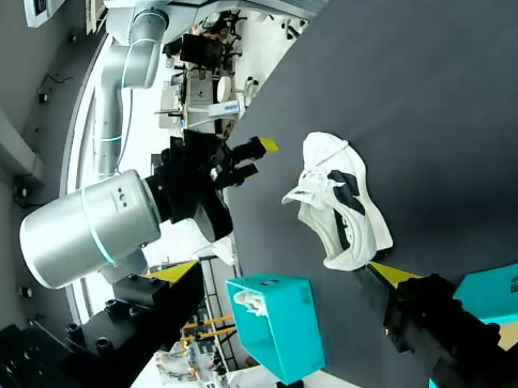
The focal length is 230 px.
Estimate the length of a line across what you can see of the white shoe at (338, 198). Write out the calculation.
True span ≈ 13.8 cm
Opposite edges: (303, 222), (365, 180)
Apparent span = √((365 - 303)² + (222 - 180)²) = 75 px
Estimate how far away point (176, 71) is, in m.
3.541
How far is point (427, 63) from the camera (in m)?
0.274
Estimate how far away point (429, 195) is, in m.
0.297
